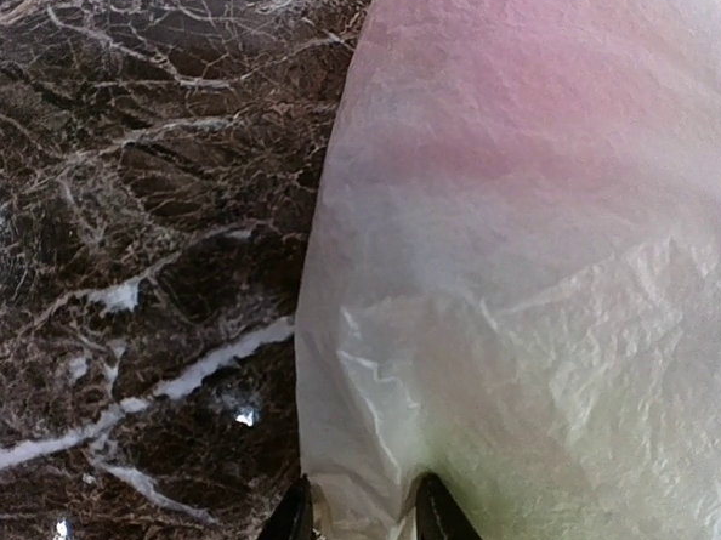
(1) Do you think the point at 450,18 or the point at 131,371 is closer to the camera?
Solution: The point at 131,371
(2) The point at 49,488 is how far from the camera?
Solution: About 7.0 centimeters
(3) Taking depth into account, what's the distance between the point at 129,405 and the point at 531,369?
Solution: About 9.2 centimeters
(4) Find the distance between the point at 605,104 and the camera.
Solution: About 11.1 centimeters
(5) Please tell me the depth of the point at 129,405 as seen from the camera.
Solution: About 8.3 centimeters
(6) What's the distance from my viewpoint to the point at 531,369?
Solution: About 8.6 centimeters
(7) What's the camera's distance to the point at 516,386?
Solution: About 8.6 centimeters
